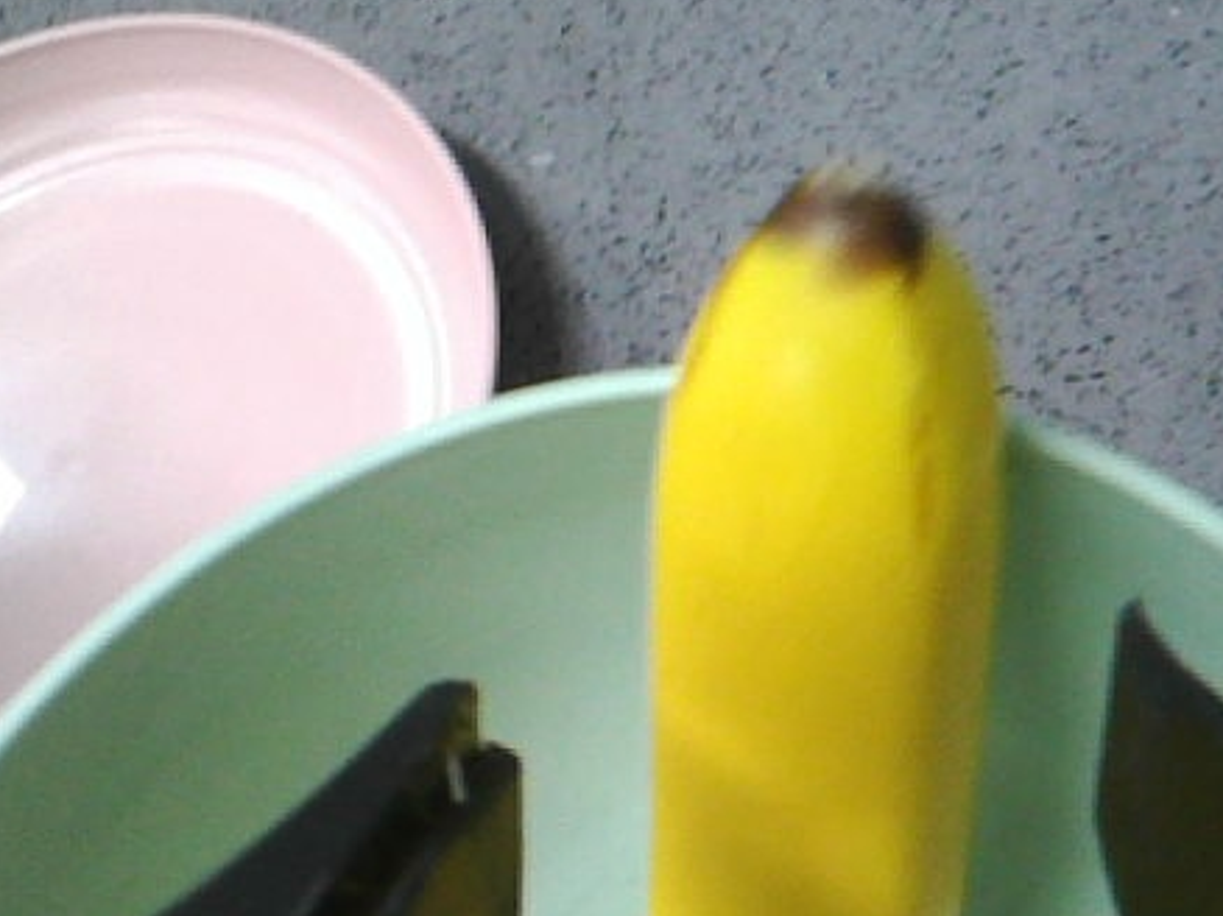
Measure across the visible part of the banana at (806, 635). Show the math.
True span ≈ 3.8 cm
Edges: (653, 631), (991, 641)
Apparent span = √((991 - 653)² + (641 - 631)²) = 338 px
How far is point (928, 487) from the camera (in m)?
0.138
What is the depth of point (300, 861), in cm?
8.4
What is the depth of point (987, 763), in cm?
19.7
